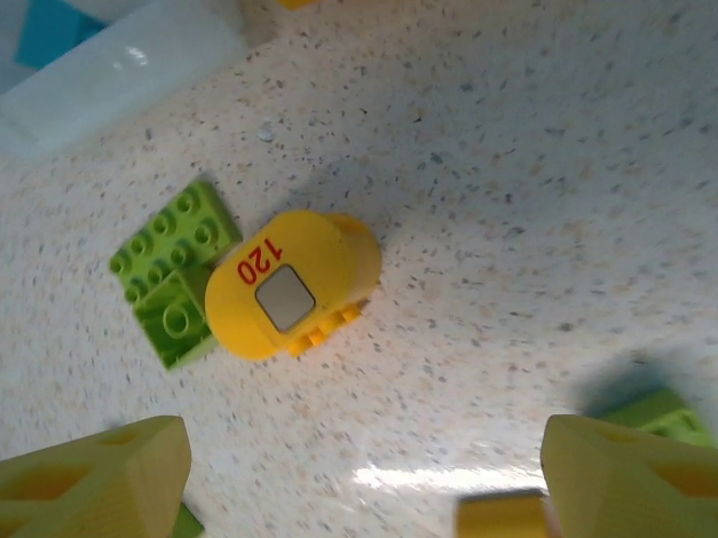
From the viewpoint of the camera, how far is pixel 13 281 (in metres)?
0.249

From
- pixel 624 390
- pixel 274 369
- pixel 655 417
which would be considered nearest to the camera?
pixel 655 417

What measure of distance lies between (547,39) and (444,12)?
3.7 centimetres

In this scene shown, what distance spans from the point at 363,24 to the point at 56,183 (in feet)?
0.584

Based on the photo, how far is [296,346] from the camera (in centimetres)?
15.9

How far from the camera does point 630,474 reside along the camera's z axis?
6.5cm

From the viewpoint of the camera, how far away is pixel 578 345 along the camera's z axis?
152mm

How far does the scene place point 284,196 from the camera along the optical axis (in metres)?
0.186

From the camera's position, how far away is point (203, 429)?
0.210 m

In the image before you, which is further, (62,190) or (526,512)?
(62,190)

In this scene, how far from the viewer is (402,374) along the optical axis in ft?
0.571

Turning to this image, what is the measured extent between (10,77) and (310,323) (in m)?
0.168

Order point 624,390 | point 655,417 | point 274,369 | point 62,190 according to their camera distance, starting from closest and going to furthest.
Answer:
point 655,417 < point 624,390 < point 274,369 < point 62,190

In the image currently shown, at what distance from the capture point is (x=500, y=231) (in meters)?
0.158

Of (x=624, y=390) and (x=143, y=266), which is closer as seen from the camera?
(x=624, y=390)

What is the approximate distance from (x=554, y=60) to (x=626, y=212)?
56 millimetres

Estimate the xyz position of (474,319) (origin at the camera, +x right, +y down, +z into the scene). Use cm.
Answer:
(4.2, 1.9, 16.3)

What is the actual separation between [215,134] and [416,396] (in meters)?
0.139

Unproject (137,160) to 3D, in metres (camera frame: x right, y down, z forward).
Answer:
(-0.105, -0.051, 0.212)

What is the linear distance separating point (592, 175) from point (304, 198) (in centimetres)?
10.6

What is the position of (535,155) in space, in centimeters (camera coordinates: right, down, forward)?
(6.0, -3.9, 15.2)

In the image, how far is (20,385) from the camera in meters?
0.253

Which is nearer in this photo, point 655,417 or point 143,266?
point 655,417
